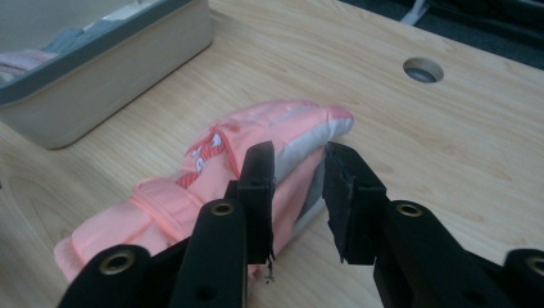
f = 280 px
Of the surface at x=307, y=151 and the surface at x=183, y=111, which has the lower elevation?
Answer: surface at x=183, y=111
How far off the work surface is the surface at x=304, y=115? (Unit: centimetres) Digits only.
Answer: 8.8
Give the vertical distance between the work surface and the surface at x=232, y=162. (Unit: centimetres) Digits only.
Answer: 8.6
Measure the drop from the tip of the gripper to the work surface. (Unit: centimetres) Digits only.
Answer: 13.9
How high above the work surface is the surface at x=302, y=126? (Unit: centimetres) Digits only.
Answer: 8.9
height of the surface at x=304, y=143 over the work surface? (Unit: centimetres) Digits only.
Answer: 8.6
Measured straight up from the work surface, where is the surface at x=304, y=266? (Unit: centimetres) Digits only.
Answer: 0.0
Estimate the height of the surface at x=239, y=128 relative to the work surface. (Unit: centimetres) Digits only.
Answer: 8.8
